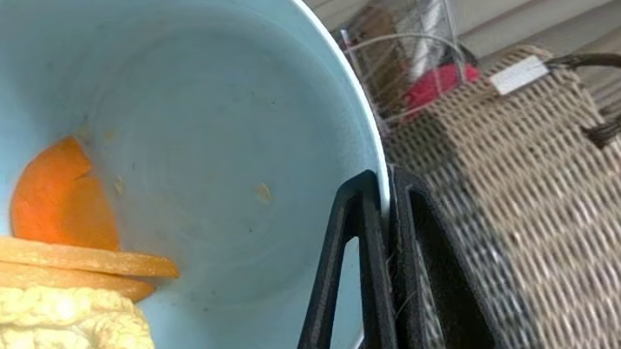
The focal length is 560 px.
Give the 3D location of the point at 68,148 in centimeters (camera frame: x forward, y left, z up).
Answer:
(18.3, 7.7, 0.8)

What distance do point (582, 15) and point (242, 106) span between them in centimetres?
154.0

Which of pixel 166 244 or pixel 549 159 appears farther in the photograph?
pixel 549 159

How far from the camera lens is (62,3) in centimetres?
14.9

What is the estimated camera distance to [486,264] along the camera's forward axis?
0.51m

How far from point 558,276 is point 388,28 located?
716mm

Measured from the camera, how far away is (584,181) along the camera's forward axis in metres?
0.50

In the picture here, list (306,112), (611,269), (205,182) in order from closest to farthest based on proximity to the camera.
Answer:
(306,112) → (205,182) → (611,269)

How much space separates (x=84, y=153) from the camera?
0.610 feet

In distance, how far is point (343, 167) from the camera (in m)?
0.15

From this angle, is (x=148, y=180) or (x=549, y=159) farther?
(x=549, y=159)

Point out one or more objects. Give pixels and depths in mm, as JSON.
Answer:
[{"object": "wicker basket", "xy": [562, 261], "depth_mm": 498}, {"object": "tilted dish", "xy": [145, 173], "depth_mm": 189}]

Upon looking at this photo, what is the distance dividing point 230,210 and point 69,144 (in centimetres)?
5.5

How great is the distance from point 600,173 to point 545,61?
13.9 centimetres

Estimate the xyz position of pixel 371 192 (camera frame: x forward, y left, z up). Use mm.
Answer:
(120, -13, -4)

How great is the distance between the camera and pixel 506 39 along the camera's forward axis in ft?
4.91

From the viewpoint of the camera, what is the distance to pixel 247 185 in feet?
0.59

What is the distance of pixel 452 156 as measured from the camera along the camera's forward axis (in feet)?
1.84
